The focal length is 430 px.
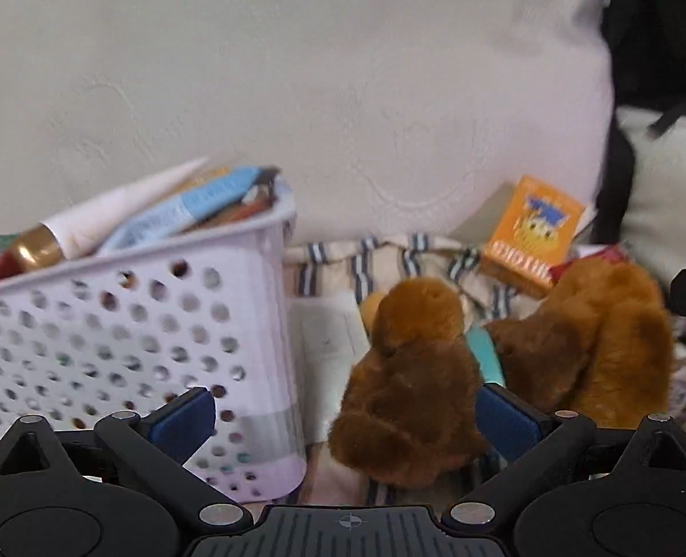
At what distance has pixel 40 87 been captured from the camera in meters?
0.36

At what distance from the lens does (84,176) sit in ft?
1.31

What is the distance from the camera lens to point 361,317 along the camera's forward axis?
0.38m

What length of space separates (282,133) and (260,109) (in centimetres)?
3.2

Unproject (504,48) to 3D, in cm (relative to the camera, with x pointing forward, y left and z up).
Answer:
(36.0, -16.2, 23.1)

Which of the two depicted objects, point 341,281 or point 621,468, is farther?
point 341,281

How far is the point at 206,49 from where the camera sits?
0.36 meters

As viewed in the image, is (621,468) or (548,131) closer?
(621,468)

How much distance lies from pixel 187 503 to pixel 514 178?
42.8 centimetres

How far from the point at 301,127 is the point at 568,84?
0.949 ft

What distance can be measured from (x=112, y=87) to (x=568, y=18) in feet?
1.62

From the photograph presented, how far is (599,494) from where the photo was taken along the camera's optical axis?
0.06m

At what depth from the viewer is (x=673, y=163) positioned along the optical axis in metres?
0.34

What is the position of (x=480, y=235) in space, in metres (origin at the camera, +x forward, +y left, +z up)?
(0.436, -0.146, 0.046)

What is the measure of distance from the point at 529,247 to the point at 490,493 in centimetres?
35.7

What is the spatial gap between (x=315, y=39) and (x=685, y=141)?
0.41 metres

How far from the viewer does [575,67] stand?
372mm

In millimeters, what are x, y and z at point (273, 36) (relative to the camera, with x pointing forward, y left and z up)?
(358, 65, 232)

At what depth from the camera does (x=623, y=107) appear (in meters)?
0.42

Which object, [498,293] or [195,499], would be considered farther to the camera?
[498,293]

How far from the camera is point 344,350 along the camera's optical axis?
0.36 meters
